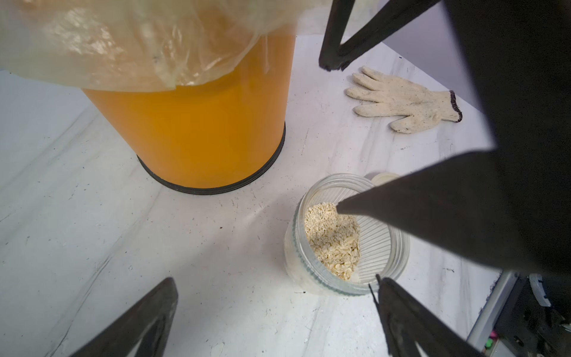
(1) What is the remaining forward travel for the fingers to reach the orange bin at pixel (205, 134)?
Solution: 11.5 cm
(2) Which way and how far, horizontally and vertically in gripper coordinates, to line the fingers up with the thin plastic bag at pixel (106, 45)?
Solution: 7.0 cm left, 9.5 cm up
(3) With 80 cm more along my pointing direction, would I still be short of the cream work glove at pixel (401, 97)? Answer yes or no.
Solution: no
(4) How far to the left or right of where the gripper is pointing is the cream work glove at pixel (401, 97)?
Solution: 23.8 cm right
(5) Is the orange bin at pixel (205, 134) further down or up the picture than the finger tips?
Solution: up
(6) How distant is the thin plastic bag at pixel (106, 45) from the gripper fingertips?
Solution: 12.2 cm
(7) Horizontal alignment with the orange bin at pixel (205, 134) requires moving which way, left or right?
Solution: left
